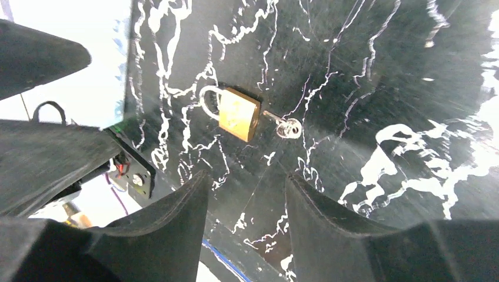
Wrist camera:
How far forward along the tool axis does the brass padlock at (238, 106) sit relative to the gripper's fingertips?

Approx. 0.070 metres.

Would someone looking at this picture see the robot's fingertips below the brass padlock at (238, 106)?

Yes.

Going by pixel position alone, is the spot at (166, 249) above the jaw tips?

No.

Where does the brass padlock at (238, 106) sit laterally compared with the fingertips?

Roughly 0.007 metres left for the brass padlock at (238, 106).

